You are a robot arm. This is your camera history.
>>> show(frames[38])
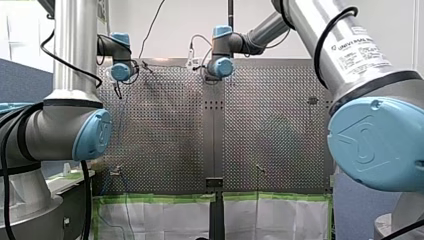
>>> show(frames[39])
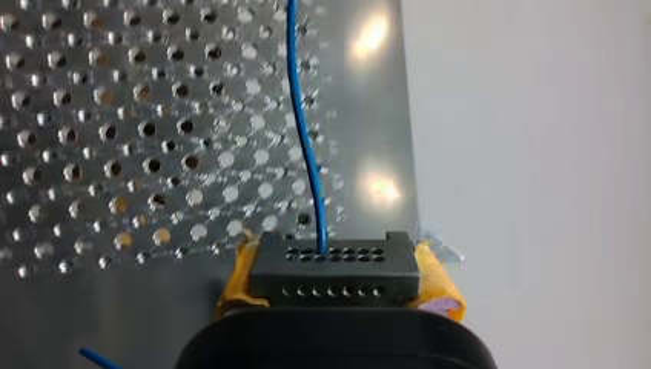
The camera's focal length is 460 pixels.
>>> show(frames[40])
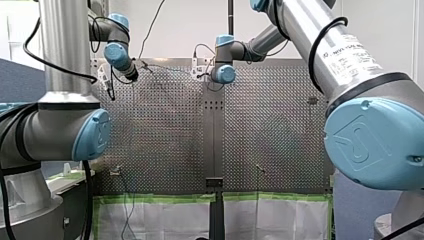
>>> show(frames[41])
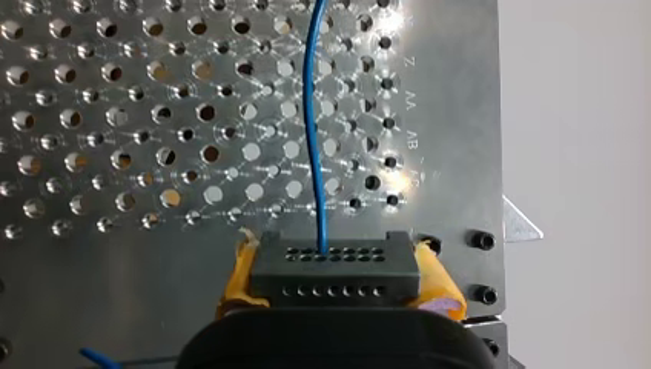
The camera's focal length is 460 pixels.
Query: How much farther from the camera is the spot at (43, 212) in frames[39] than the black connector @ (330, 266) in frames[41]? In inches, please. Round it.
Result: 5
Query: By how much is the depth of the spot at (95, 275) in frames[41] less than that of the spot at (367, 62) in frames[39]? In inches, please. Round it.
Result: 2
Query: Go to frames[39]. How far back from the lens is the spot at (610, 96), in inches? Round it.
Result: 13
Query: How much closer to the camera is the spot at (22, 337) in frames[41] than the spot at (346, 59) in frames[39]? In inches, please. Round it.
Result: 2
